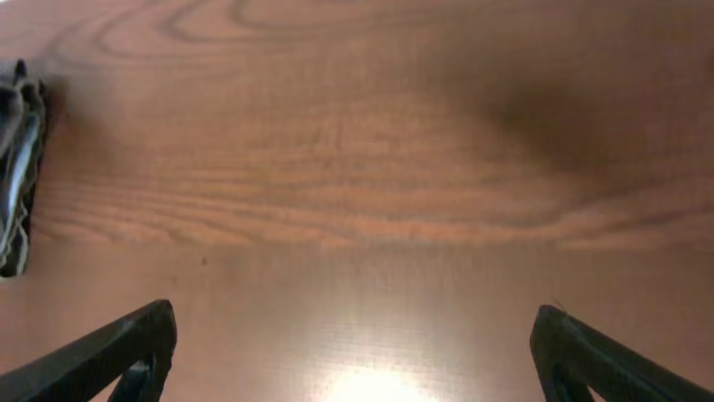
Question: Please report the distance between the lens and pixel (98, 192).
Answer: 15.9 inches.

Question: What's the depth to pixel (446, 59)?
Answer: 12.0 inches.

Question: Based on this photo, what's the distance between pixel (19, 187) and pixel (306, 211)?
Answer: 14.4 inches.

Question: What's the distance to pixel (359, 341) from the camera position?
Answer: 11.3 inches.

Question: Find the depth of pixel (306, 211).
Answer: 12.6 inches.

